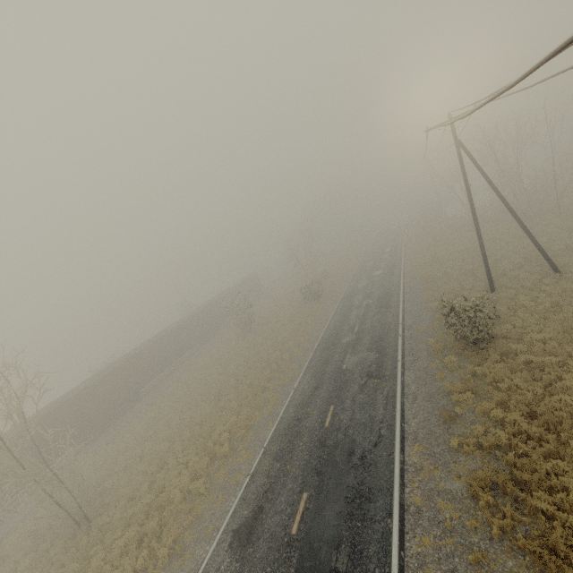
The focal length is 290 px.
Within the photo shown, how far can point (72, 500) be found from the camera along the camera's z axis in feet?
64.5

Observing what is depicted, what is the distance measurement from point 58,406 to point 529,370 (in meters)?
33.1

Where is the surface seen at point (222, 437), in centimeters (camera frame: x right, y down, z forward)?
(-398, 937, 1780)

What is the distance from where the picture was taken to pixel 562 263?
18.8 metres

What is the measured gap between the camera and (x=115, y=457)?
870 inches

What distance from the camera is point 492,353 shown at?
14312 millimetres

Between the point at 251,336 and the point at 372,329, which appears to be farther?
the point at 251,336

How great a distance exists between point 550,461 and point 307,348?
1760 cm

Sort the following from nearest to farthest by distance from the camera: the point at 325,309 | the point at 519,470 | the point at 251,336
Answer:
the point at 519,470 → the point at 325,309 → the point at 251,336

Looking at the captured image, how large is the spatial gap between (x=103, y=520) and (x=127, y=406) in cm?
1521

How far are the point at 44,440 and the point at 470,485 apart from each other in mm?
29444

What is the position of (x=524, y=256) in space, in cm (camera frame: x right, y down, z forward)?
(1866, -235, 2248)

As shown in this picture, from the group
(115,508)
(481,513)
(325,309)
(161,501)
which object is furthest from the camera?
(325,309)

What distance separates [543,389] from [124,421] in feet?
107

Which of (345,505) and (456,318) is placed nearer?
(345,505)

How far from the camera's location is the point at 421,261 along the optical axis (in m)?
32.9

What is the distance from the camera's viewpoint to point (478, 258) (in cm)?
2770

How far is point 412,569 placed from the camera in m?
8.18

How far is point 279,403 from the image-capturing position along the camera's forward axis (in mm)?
19375

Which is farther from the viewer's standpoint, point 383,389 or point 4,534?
point 4,534

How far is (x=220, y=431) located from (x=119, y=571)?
789cm
